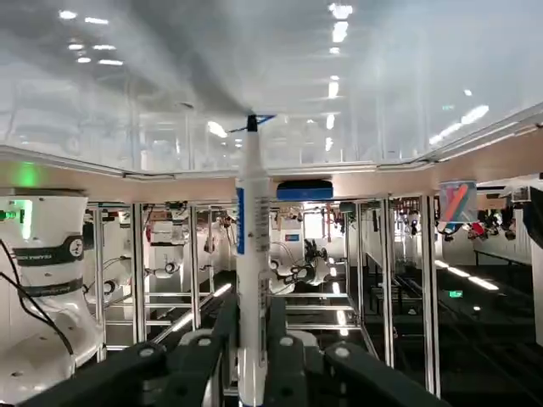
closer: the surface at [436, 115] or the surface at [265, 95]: the surface at [265, 95]
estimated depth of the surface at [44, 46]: 83 mm
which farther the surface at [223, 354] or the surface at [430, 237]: the surface at [430, 237]
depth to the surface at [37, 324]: 640 mm
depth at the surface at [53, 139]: 180 mm
